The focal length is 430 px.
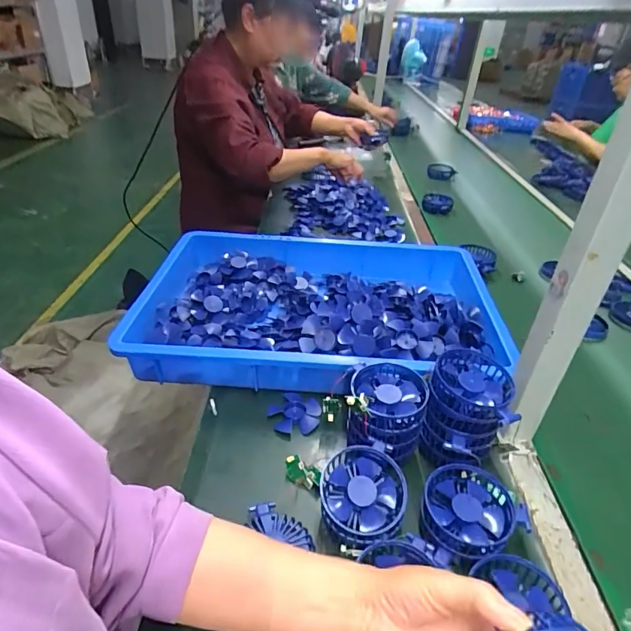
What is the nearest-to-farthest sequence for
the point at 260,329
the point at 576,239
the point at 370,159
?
the point at 576,239
the point at 260,329
the point at 370,159

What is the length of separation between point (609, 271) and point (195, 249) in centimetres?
70.3

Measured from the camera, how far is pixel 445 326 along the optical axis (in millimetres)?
666

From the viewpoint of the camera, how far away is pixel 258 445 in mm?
580

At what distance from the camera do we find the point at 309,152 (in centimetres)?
122.3

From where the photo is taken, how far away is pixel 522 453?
0.557 metres

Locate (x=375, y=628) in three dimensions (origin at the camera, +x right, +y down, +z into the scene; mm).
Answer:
(44, 225, 313)

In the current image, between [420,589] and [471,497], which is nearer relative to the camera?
[420,589]

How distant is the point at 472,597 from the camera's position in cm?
28.8

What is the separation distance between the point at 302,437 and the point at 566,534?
12.56 inches

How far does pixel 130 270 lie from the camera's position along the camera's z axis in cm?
193.1

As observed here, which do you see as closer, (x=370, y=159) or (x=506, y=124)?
(x=370, y=159)

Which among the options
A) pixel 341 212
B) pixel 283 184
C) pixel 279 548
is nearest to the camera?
pixel 279 548

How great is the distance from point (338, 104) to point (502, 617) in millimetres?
2040

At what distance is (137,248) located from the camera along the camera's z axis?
1975mm

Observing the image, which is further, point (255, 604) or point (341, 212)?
point (341, 212)

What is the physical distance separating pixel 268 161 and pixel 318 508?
1001mm

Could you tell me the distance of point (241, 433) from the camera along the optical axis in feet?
1.954

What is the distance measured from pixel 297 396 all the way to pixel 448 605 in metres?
0.367

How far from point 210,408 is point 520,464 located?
416 mm

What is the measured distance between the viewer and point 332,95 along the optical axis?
1.956 m

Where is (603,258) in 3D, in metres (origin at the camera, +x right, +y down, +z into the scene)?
(0.282, -0.055, 0.424)

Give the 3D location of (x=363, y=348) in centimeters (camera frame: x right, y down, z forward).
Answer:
(6.7, 4.5, 60.4)
